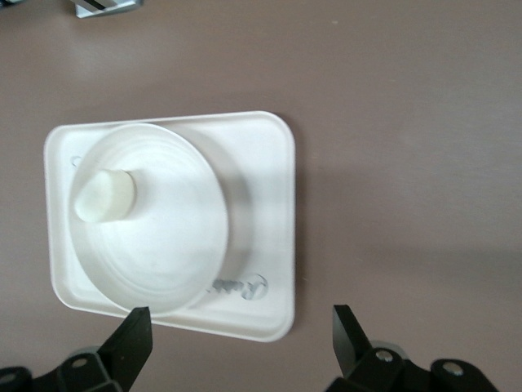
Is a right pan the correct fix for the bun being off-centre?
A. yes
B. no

B

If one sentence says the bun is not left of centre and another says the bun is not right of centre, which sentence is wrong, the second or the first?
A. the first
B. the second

A

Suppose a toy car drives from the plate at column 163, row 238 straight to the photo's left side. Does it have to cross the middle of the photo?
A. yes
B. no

B

